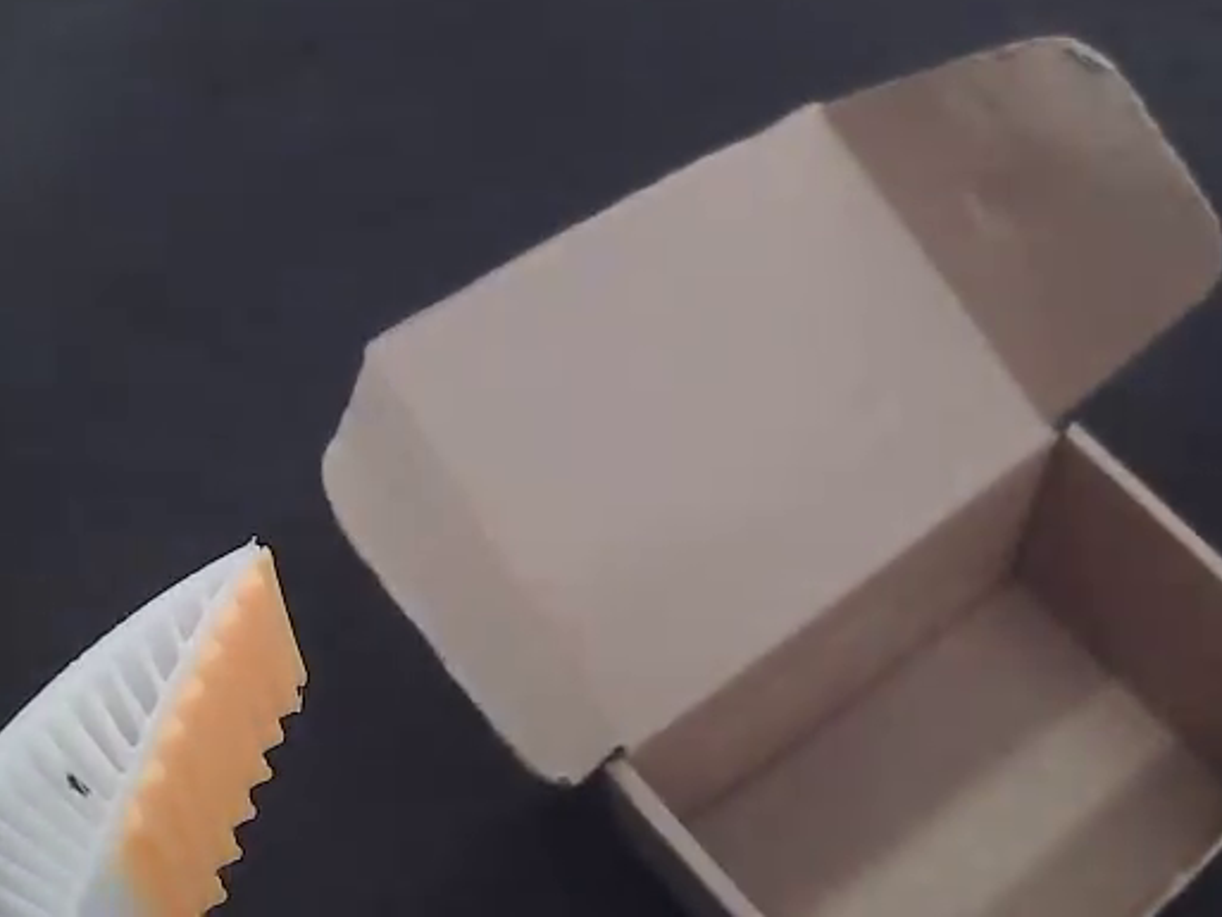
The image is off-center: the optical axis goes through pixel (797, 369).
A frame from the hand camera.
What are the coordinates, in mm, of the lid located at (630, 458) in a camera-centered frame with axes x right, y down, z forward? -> (-45, 24, 352)
